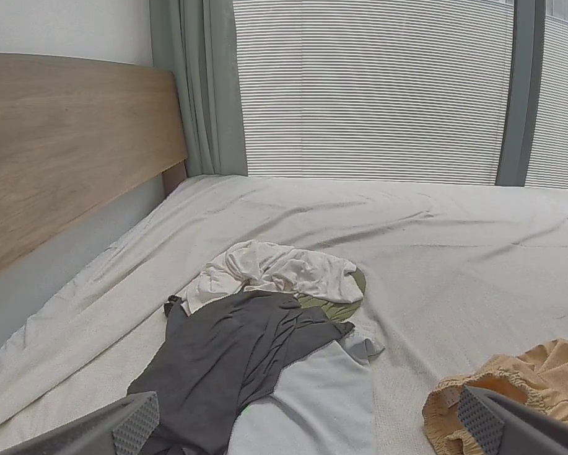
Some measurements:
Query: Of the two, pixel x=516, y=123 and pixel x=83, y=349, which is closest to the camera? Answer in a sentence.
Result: That's pixel x=83, y=349.
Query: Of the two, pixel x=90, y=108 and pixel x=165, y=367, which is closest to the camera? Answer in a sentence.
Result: That's pixel x=165, y=367.
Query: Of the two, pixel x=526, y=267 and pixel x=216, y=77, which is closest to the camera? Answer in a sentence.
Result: That's pixel x=526, y=267.
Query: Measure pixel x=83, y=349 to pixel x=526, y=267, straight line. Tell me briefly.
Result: Looks like 92.7 centimeters.
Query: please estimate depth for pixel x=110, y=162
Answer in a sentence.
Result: It's 84.7 centimeters away.
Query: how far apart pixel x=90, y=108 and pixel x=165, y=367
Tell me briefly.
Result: Best guess: 71.1 centimeters.
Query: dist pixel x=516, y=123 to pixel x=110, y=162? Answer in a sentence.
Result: It's about 172.6 centimeters.
